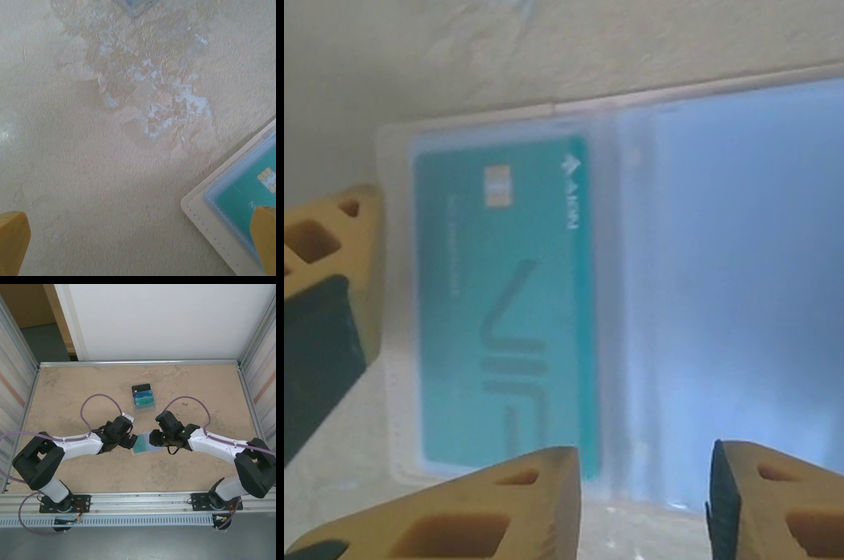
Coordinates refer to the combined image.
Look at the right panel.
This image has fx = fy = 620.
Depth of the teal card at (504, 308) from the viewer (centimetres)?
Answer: 17.2 cm
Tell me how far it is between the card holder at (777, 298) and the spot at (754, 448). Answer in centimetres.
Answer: 5.5 cm
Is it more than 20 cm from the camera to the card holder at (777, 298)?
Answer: no
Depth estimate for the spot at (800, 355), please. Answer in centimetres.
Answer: 13.2 cm
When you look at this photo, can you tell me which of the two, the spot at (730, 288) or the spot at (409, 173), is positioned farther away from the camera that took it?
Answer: the spot at (409, 173)
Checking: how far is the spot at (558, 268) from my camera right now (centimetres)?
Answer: 16.3 cm
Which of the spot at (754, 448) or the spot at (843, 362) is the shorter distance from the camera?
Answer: the spot at (754, 448)
